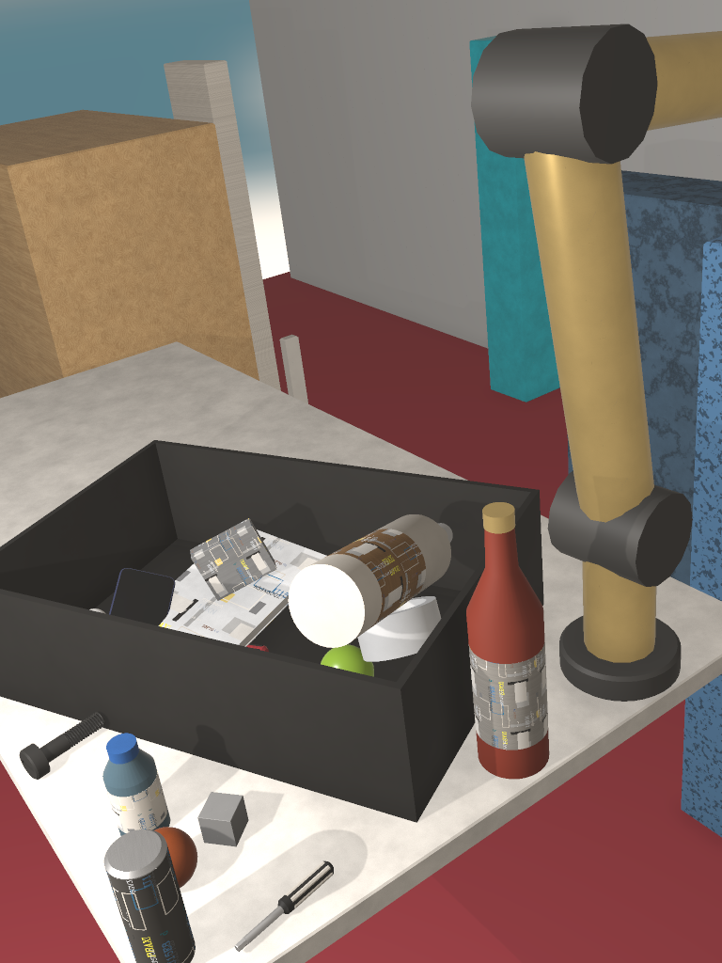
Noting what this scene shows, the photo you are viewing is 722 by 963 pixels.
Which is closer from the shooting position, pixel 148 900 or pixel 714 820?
pixel 148 900

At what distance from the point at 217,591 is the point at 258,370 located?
2475 mm

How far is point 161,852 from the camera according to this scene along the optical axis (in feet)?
2.769

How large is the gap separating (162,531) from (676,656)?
30.82 inches

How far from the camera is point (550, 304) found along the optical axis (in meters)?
0.946

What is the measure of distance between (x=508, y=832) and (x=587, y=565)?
121.3 centimetres

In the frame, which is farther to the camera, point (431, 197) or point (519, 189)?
point (431, 197)

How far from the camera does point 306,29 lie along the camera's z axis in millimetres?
5058

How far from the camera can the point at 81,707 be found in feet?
3.951

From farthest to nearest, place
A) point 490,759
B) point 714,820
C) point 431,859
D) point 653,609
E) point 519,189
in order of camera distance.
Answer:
point 519,189 > point 714,820 > point 653,609 > point 490,759 > point 431,859

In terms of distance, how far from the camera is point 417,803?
1.011 metres

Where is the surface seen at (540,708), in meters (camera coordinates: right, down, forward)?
(0.181, 0.230, 1.023)

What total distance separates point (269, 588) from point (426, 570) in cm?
28.0

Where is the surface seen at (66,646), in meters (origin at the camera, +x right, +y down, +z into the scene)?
(-0.338, 0.189, 1.159)

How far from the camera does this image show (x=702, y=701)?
1959 mm

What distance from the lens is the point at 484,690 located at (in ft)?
3.322

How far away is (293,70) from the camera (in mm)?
5295
